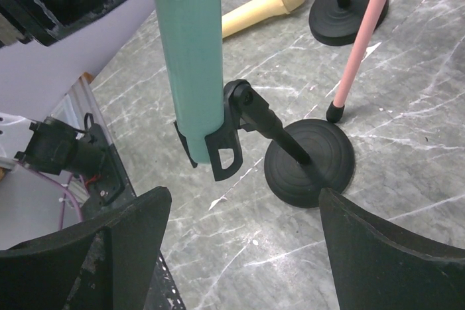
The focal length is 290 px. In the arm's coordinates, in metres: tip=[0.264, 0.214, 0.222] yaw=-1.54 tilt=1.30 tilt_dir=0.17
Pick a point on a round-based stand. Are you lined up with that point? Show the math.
Round-based stand: pixel (296, 180)
Where the gripper would land, going straight down: (337, 239)
Error right in the picture ≈ -0.039 m
Error up in the picture ≈ 0.070 m
Picture right, in the arm's axes = (cos(yaw), sin(yaw)) = (cos(-1.54), sin(-1.54)) = (0.031, -1.000)
Picture up, in the arm's axes = (-sin(yaw), cos(yaw)) = (1.000, 0.031)
Move = error right * picture right + error up * picture up = -0.039 * (0.031, -1.000) + 0.070 * (1.000, 0.031) = (0.069, 0.041) m
Goal = tip + move = (0.264, 0.214) + (0.069, 0.041) = (0.333, 0.255) m
Length of the move = sqrt(0.069^2 + 0.041^2) = 0.080 m
Lined up (within 0.02 m)? 0.080 >= 0.02, so no
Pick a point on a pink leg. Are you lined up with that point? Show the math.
Pink leg: pixel (367, 33)
Where the gripper would land, going straight down: (337, 239)
Error right in the picture ≈ 0.072 m
Error up in the picture ≈ 0.177 m
Picture right, in the arm's axes = (cos(yaw), sin(yaw)) = (cos(-1.54), sin(-1.54)) = (0.031, -1.000)
Picture up, in the arm's axes = (-sin(yaw), cos(yaw)) = (1.000, 0.031)
Move = error right * picture right + error up * picture up = 0.072 * (0.031, -1.000) + 0.177 * (1.000, 0.031) = (0.179, -0.067) m
Goal = tip + move = (0.264, 0.214) + (0.179, -0.067) = (0.443, 0.147) m
Length of the move = sqrt(0.179^2 + (-0.067)^2) = 0.191 m
Lined up (within 0.02 m)? 0.191 >= 0.02, so no
